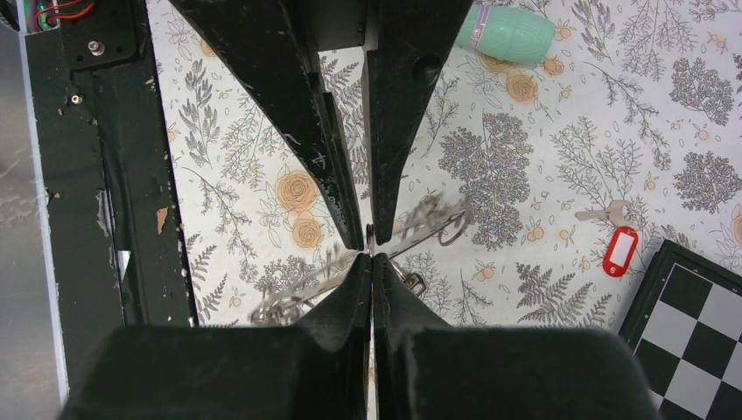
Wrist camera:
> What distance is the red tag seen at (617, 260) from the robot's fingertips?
29.8 cm.
